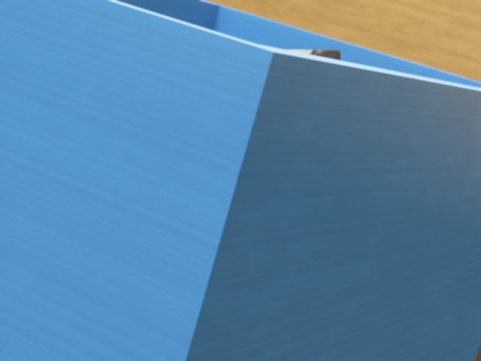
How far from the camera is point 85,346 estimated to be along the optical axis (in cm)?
27.0

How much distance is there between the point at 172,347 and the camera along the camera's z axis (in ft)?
0.844

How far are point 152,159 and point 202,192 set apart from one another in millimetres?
16

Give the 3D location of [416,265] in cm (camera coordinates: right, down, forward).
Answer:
(6.5, 3.1, 39.2)

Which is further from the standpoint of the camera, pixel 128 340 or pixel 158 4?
pixel 158 4

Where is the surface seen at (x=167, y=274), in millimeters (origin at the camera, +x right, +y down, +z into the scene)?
(-18, 23, 257)

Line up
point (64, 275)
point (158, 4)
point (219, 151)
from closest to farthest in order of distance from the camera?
point (219, 151), point (64, 275), point (158, 4)

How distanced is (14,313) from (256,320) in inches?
2.52

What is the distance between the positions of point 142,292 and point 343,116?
7.4 cm

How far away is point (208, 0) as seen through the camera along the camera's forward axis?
10.804ft

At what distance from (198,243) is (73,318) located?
0.043 metres

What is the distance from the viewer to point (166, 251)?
0.258 m

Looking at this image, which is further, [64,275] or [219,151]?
[64,275]

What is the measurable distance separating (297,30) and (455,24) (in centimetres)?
244.2

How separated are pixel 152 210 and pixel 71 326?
0.039m

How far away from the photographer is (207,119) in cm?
25.1

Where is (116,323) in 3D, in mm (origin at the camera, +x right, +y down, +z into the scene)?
(-31, 36, 265)

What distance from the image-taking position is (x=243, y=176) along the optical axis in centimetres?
25.0

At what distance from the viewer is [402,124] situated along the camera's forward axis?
0.330 metres

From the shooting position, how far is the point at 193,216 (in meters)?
0.254

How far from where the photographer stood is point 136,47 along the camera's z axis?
0.855ft

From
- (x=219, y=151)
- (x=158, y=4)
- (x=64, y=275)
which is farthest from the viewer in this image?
(x=158, y=4)
